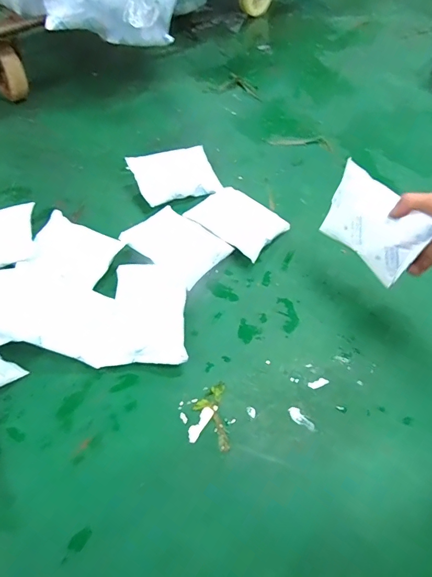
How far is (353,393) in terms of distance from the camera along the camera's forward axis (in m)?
0.566

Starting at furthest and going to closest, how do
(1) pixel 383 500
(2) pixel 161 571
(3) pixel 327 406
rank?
1. (3) pixel 327 406
2. (1) pixel 383 500
3. (2) pixel 161 571

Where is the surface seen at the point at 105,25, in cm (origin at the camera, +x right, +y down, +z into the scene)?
(-24.9, -59.3, 93.3)

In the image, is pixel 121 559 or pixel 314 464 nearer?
pixel 121 559

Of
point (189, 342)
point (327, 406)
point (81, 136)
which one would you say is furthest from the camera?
point (81, 136)

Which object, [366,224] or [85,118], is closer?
[366,224]

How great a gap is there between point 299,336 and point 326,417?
12.9 centimetres

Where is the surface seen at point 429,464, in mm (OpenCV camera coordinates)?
(265, 218, 513)

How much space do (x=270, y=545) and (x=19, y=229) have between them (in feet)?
1.990

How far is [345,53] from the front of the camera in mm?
1259

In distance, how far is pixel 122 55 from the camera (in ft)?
3.791

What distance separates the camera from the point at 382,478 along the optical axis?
0.501 meters

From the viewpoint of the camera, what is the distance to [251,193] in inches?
33.16

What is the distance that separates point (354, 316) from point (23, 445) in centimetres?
50.1

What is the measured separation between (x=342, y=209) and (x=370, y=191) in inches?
1.75

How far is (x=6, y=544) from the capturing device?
0.448 metres

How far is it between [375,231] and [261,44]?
3.389 ft

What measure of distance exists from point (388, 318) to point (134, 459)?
0.427 meters

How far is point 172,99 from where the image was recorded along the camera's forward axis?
1.049 meters

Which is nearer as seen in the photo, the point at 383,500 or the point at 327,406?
the point at 383,500

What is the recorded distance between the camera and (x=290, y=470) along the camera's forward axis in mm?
506

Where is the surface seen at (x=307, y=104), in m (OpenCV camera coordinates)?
(0.233, -0.468, 1.054)

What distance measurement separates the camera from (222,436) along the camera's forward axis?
526mm
